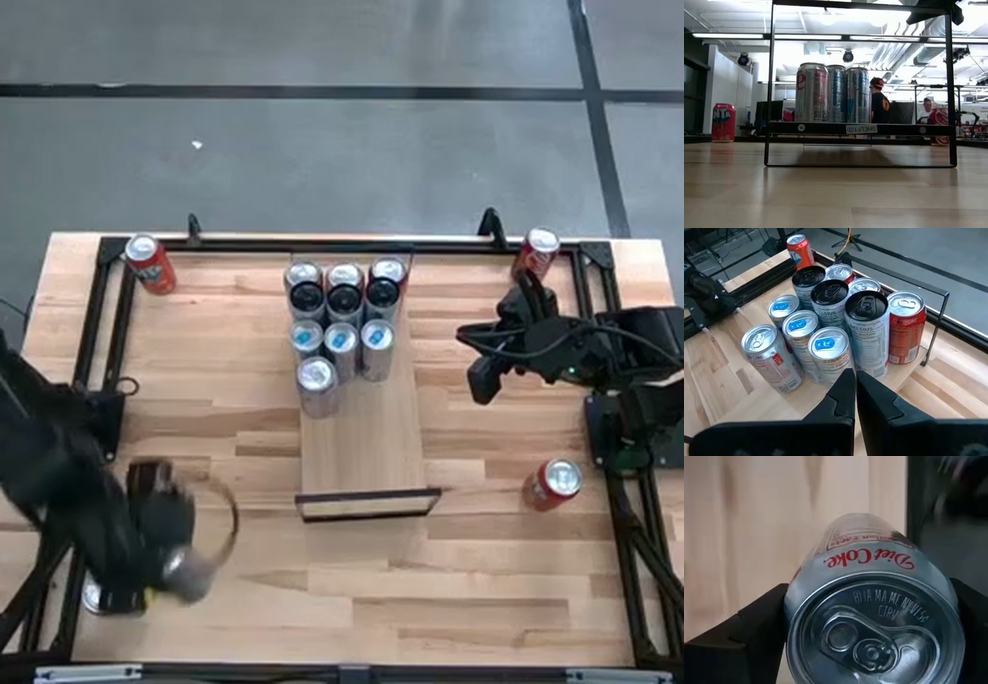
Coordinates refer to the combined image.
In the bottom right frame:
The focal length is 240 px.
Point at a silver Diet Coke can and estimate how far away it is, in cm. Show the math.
Pixel: (874, 602)
Edges: (784, 598), (957, 598)
Span in the image = 957 - 784 = 173 px
Real span ≈ 5.8 cm
Distance = focal length × real span / span in the image = 240 × 5.8 / 173 = 8.0 cm
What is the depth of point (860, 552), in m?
0.080
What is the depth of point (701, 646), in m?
0.043
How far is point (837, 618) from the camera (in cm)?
7.8
